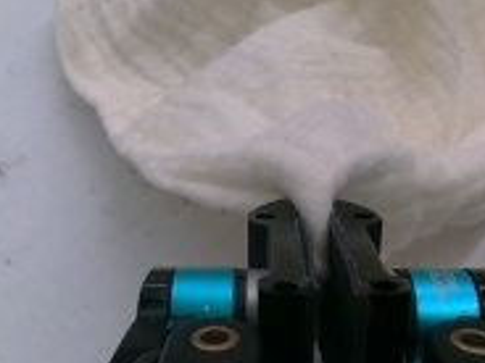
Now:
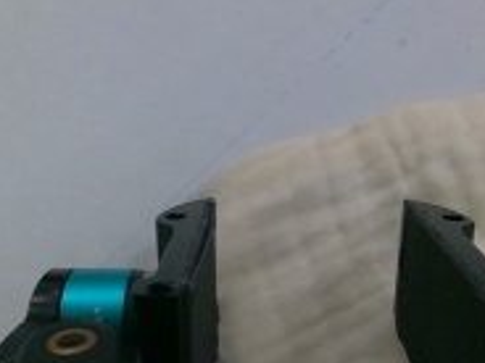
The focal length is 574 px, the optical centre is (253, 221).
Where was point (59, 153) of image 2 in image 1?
[9, 35]
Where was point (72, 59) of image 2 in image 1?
[17, 3]
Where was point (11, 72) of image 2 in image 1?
out of view
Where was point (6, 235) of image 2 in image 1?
out of view
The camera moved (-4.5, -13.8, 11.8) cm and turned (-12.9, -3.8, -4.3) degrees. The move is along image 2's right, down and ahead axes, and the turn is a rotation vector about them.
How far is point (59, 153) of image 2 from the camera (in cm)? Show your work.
In image 1: (9, 35)
Lens distortion: small
Corrected for the turn = (9, 35) rotated by (12.9, 3.8, 4.3) degrees = (50, -133)
Disparity in y = -133 - 153 = -286 px
Pixels from centre = -133 - 221 = -354 px
Depth = (focal length · move down - pixels from centre · move ahead) / disparity = (574 · (-13.8) - (-354) · 11.8) / (-286) = (-7921.2 - (-4177.2)) / (-286) = -3744 / (-286) = 13.1 cm
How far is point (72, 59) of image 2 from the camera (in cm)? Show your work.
In image 1: (17, 3)
Lens distortion: small
Corrected for the turn = (17, 3) rotated by (12.9, 3.8, 4.3) degrees = (58, -172)
Disparity in y = -172 - 59 = -231 px
Pixels from centre = -172 - 221 = -393 px
Depth = (focal length · move down - pixels from centre · move ahead) / disparity = (574 · (-13.8) - (-393) · 11.8) / (-231) = (-7921.2 - (-4637.4)) / (-231) = -3283.8 / (-231) = 14.2 cm
